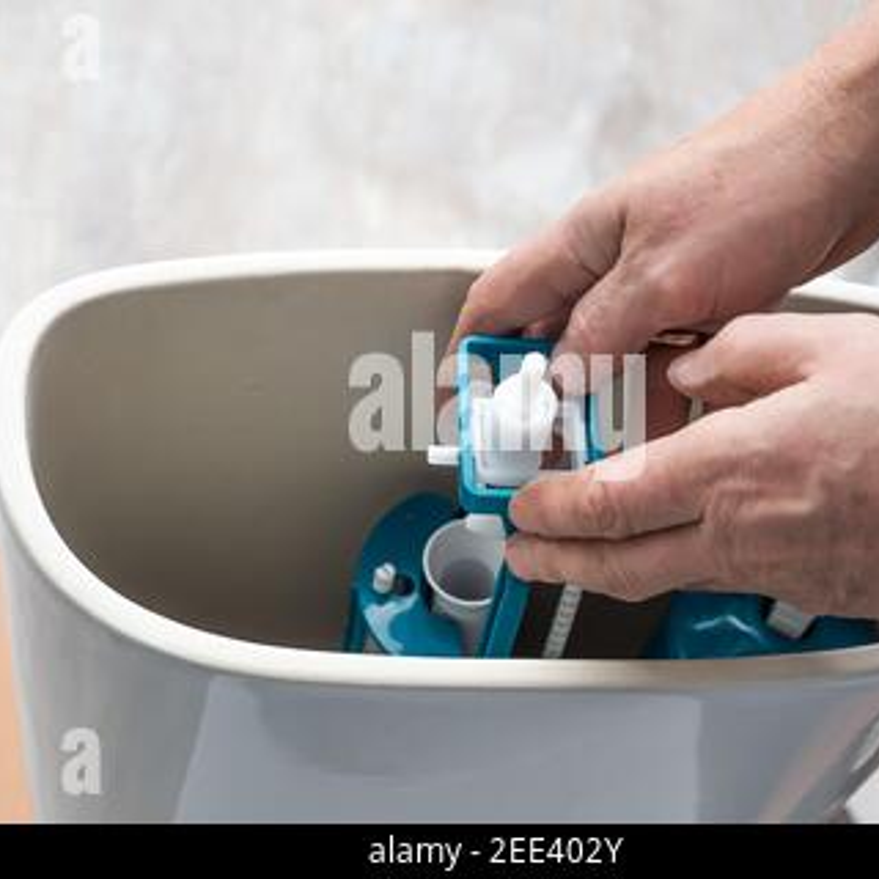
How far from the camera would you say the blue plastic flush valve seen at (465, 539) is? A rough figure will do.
33 inches
